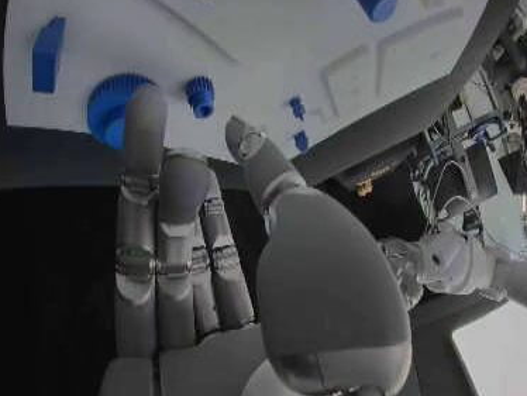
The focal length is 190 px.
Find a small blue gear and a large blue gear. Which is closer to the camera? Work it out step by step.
Small blue gear: at (199, 93), depth: about 12.2 cm
Large blue gear: at (107, 104), depth: about 9.6 cm
Compare the depths: 9.6 < 12.2
Answer: large blue gear
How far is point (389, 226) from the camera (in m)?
2.517
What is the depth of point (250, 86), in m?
0.152
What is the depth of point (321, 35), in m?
0.116
